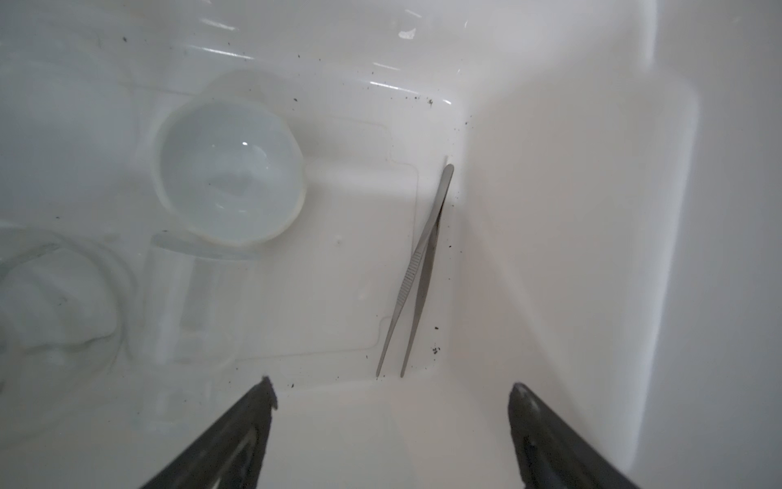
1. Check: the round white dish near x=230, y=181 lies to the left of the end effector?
Yes
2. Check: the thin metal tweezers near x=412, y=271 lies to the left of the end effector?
No
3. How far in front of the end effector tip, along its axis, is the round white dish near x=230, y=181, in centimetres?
8.6 cm
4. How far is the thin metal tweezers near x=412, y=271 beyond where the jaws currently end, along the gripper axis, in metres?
0.099 m
